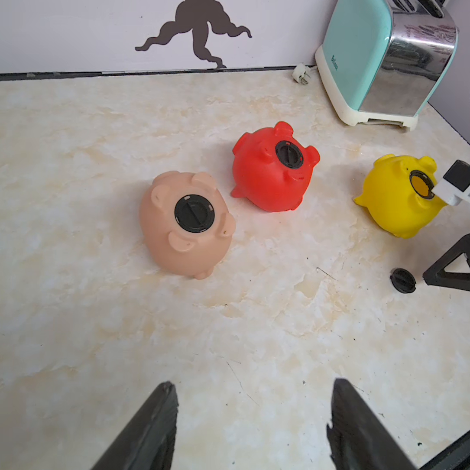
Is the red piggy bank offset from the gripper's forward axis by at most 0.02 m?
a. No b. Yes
a.
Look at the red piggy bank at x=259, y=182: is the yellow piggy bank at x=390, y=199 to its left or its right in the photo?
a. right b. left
a.
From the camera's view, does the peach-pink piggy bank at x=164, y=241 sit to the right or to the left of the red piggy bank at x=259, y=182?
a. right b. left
b.
